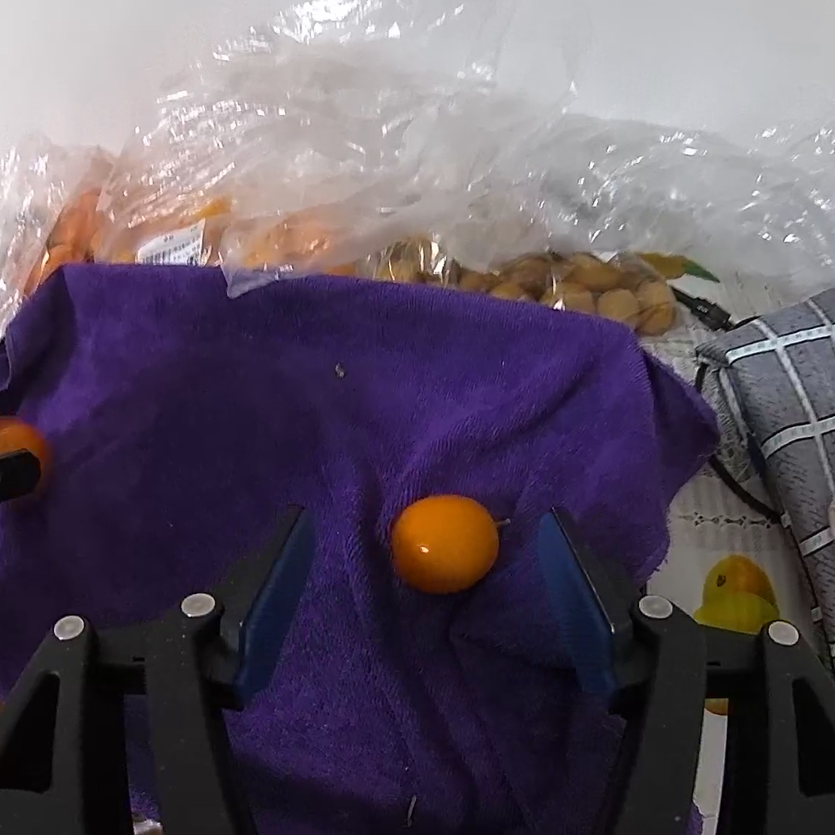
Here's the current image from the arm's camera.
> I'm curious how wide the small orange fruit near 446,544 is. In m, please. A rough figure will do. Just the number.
0.03
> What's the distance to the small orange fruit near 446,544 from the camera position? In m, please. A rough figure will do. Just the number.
0.13
